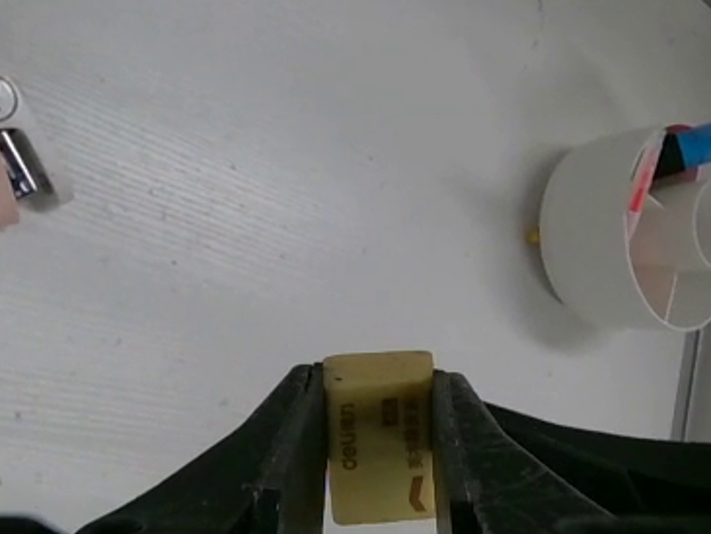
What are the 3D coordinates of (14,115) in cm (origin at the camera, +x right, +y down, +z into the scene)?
(-14.9, -6.6, 34.9)

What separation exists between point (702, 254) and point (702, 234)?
15 millimetres

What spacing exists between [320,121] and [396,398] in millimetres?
347

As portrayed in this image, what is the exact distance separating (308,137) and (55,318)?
17.8cm

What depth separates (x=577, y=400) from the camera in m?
0.600

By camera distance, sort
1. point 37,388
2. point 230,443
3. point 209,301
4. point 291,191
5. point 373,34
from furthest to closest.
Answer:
point 373,34, point 291,191, point 209,301, point 37,388, point 230,443

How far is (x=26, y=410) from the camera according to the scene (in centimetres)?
37.2

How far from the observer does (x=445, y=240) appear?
1.719 ft

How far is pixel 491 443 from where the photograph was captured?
3.93 inches

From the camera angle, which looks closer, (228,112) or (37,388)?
(37,388)

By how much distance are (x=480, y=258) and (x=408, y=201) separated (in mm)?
74

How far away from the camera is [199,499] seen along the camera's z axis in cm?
8.4

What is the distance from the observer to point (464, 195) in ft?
1.758

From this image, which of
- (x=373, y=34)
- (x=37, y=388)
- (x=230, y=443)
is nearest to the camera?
(x=230, y=443)

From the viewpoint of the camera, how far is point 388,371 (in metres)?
0.144

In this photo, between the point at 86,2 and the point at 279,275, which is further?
the point at 279,275

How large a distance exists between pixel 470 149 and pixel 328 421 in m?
0.424

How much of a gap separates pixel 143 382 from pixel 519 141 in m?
0.324

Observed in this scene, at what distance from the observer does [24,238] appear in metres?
0.374

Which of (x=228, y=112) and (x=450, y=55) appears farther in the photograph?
(x=450, y=55)

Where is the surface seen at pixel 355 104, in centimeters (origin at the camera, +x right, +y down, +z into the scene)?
(0.1, -10.2, 48.5)

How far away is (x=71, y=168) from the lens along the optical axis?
38.7cm

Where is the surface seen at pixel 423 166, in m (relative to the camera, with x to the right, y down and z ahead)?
(0.047, -0.067, 0.515)
